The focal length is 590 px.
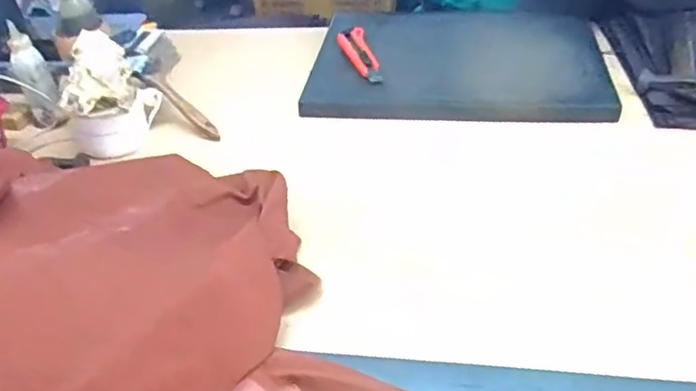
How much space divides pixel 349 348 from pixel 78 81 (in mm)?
454

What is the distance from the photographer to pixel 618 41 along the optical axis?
85.5 cm

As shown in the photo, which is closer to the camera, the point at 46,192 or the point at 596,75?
the point at 46,192

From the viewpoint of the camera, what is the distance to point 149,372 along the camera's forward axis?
1.400 feet

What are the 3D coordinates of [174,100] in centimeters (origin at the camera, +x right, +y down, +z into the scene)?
(-21.8, -11.9, 74.7)

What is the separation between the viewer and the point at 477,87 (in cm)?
77.4

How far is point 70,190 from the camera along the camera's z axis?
0.62m

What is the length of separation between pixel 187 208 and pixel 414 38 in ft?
1.46

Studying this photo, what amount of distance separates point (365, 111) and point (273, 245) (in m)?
0.30

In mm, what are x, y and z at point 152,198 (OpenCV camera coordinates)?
(-201, 3, 612)

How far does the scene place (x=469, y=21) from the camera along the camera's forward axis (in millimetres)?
909

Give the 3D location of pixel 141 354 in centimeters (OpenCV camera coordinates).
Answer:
(-15.1, 11.6, 43.5)

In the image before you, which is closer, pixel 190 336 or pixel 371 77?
pixel 190 336

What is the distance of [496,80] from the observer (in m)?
0.78

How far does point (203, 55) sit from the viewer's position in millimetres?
875

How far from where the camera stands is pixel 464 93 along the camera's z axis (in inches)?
30.34

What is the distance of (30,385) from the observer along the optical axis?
0.42m

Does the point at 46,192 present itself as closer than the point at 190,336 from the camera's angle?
No

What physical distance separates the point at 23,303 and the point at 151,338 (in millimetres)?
122

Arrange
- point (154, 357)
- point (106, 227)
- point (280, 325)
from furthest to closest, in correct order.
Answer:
point (106, 227) > point (280, 325) > point (154, 357)

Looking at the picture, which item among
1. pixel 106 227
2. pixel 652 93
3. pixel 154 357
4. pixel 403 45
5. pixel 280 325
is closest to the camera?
pixel 154 357

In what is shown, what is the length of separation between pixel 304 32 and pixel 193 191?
0.39m

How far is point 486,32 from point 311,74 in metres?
0.27
